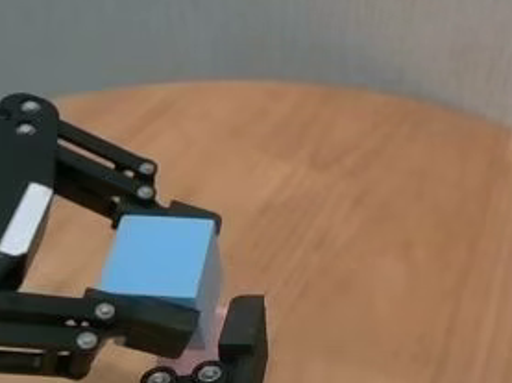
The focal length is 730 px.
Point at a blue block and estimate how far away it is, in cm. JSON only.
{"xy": [165, 258], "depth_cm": 22.2}
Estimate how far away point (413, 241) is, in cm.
41.1
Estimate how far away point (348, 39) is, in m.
0.574
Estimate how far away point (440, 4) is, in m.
0.514
